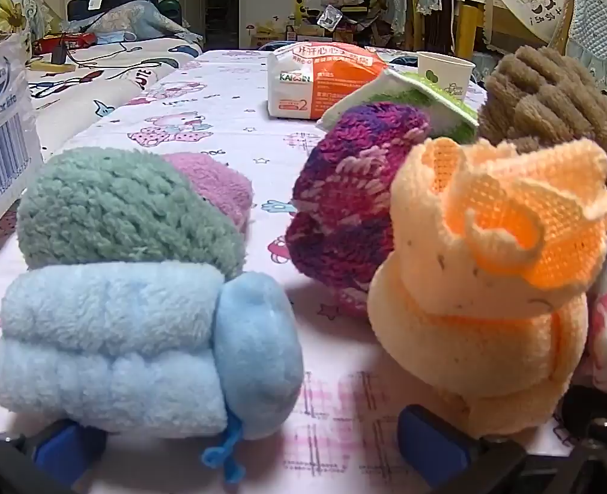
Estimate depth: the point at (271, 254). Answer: 225mm.
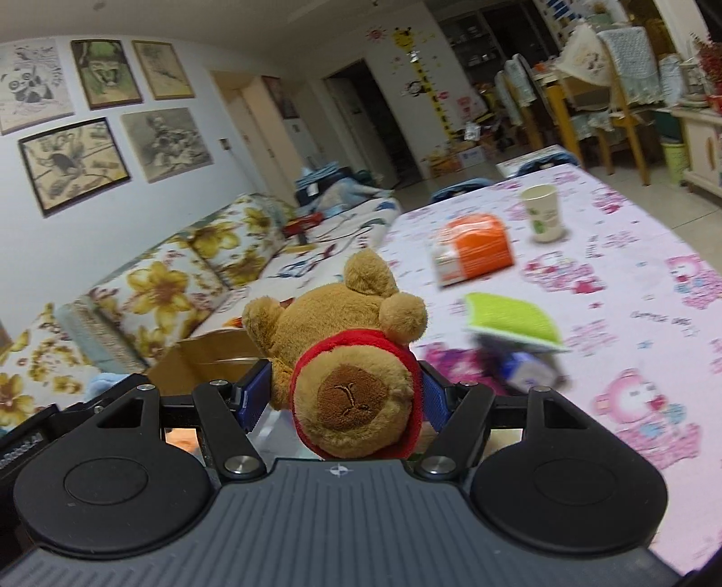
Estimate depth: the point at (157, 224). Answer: 1420mm.
